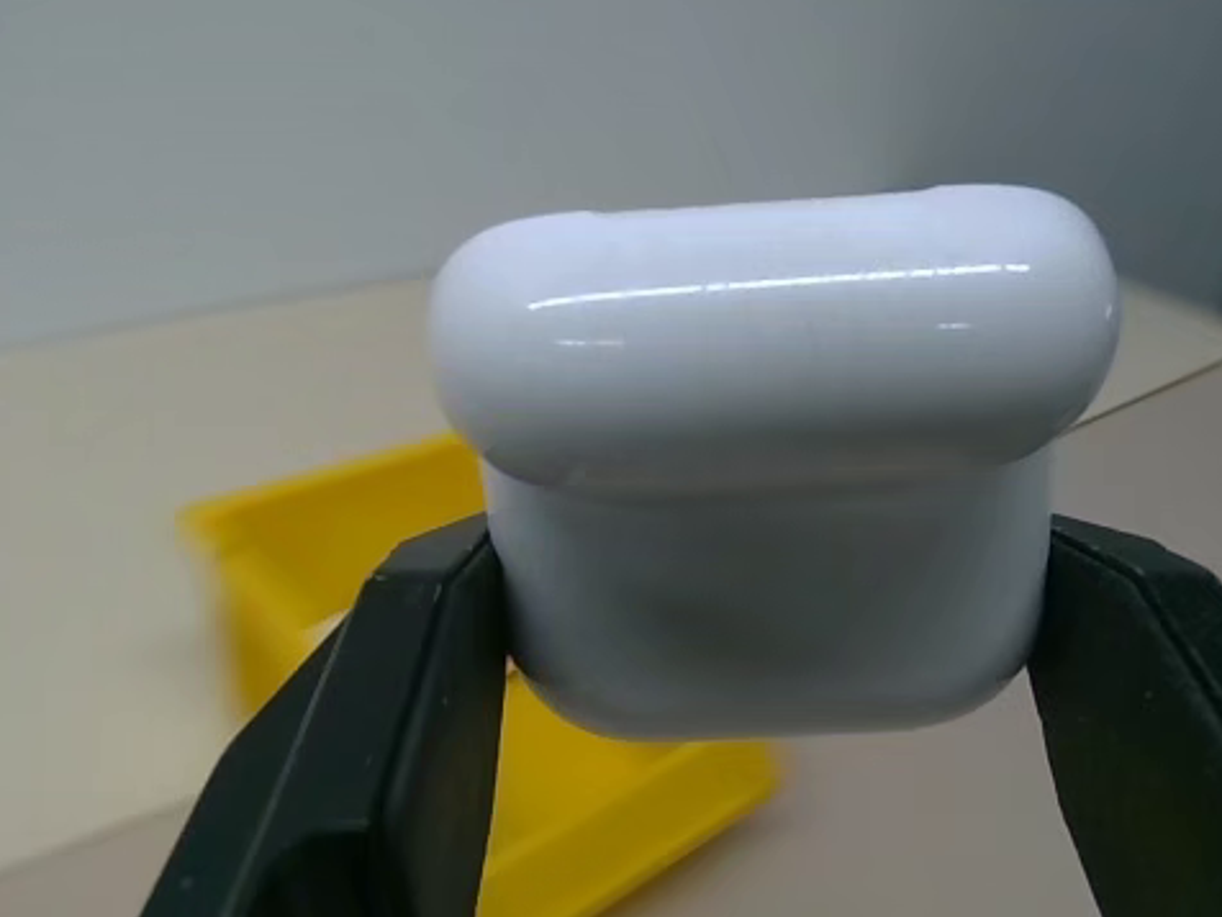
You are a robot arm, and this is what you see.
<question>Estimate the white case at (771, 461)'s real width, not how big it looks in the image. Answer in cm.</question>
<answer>4.4cm</answer>
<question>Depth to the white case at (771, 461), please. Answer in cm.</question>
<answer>7.4cm</answer>
